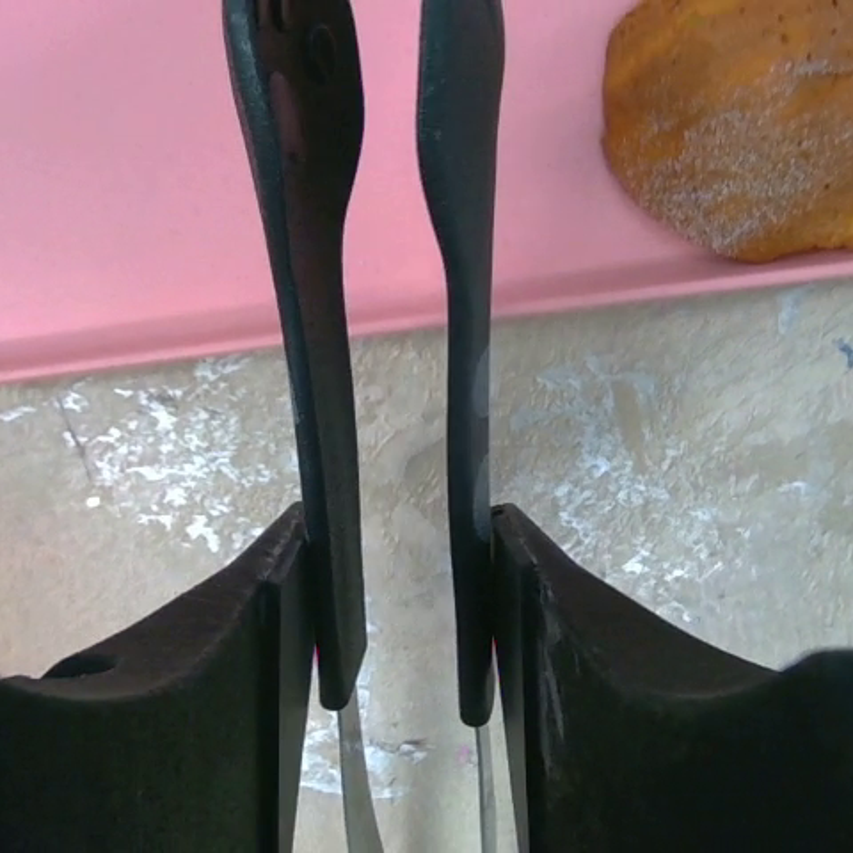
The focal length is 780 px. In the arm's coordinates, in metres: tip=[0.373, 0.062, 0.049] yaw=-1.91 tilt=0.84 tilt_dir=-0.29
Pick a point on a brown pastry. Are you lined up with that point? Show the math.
Brown pastry: pixel (814, 116)
Spot straight below the gripper: (414, 494)
Offset right in the picture ≈ 0.078 m
Offset up in the picture ≈ 0.076 m
Picture right, in the arm's axes = (cos(yaw), sin(yaw)) = (cos(-1.91), sin(-1.91)) = (-0.333, -0.943)
Picture up, in the arm's axes = (-sin(yaw), cos(yaw)) = (0.943, -0.333)
Move = offset right × picture right + offset up × picture up = 0.078 × (-0.333, -0.943) + 0.076 × (0.943, -0.333) = (0.046, -0.099) m
Target = tip + move = (0.373, 0.062) + (0.046, -0.099) = (0.419, -0.037) m
Length of the move = √(0.046² + (-0.099)²) = 0.109 m
Lined up (within 0.02 m)? 0.109 ≥ 0.02, so no
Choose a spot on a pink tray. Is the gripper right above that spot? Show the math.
Pink tray: pixel (2, 137)
Spot straight below the gripper: (414, 494)
Offset right in the picture ≈ -0.093 m
Offset up in the picture ≈ 0.082 m
Picture right, in the arm's axes = (cos(yaw), sin(yaw)) = (cos(-1.91), sin(-1.91)) = (-0.333, -0.943)
Picture up, in the arm's axes = (-sin(yaw), cos(yaw)) = (0.943, -0.333)
Move = offset right × picture right + offset up × picture up = -0.093 × (-0.333, -0.943) + 0.082 × (0.943, -0.333) = (0.108, 0.060) m
Target = tip + move = (0.373, 0.062) + (0.108, 0.060) = (0.481, 0.122) m
Length of the move = √(0.108² + 0.060²) = 0.124 m
Lined up (within 0.02 m)? 0.124 ≥ 0.02, so no
